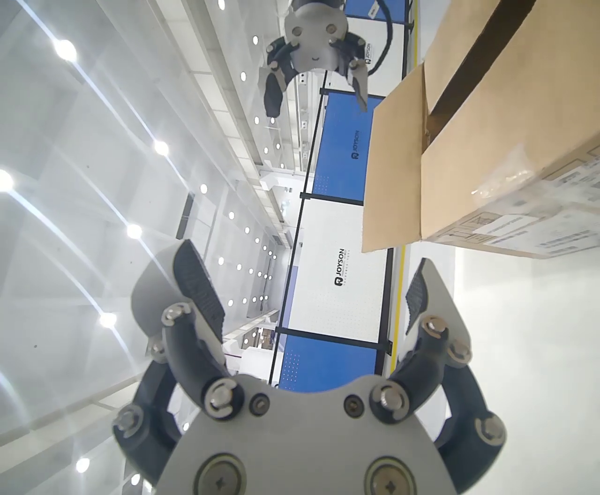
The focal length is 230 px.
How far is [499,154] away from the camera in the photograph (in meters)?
0.16

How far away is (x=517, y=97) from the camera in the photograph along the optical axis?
14.6cm

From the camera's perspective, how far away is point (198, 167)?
8.31 metres

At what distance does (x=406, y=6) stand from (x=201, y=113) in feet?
23.45

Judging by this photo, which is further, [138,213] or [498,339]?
[138,213]

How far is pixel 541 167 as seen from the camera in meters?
0.13

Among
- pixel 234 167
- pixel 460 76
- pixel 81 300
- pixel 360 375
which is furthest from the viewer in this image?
pixel 234 167

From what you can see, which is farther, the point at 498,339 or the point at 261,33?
the point at 261,33

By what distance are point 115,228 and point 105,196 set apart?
0.94 metres

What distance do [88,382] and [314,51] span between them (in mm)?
9559

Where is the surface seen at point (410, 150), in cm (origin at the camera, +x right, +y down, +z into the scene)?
(15.2, -14.3, 32.5)

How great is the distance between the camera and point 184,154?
7.52m

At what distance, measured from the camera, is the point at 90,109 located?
4.72 meters

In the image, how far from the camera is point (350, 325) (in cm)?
226.5

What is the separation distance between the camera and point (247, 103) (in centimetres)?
838.3

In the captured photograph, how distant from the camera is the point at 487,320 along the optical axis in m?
0.34

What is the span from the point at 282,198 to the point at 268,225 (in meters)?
1.50

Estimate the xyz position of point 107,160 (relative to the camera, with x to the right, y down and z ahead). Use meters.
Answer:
(-5.083, -2.220, 5.410)

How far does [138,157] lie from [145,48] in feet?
9.16

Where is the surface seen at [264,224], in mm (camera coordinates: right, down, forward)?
(-2015, -1120, 10842)

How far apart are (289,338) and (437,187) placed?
7.342ft

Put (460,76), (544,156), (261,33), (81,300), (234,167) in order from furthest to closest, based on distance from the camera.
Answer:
(234,167)
(261,33)
(81,300)
(460,76)
(544,156)

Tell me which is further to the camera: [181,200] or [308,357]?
[181,200]
